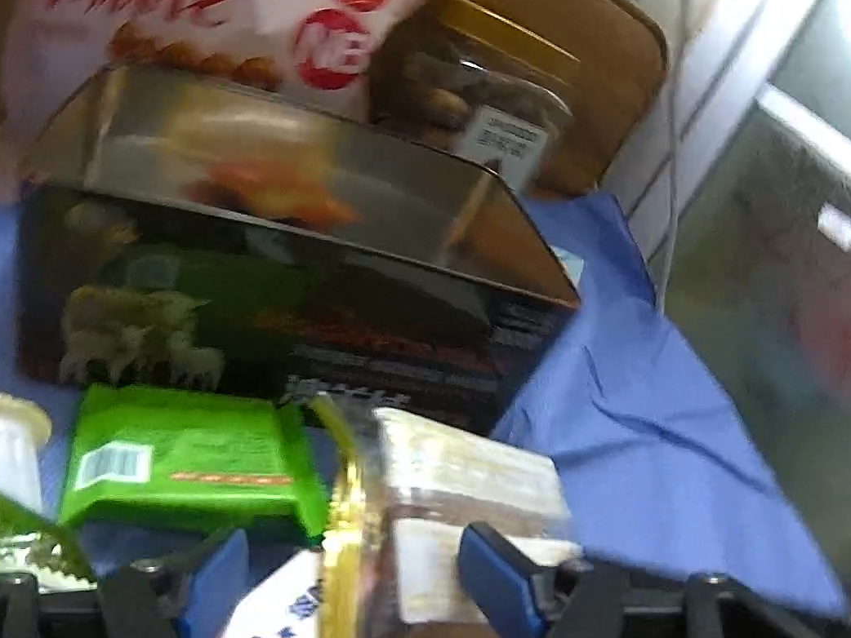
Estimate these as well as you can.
What's farther from the viewpoint: the blue cloth at (656,440) or the green packet at (157,455)? Tell me briefly.
Answer:
The blue cloth is farther.
So how long's the green packet at (157,455)? I need it in mm. Tell me briefly.
Answer:
Approximately 76 mm.
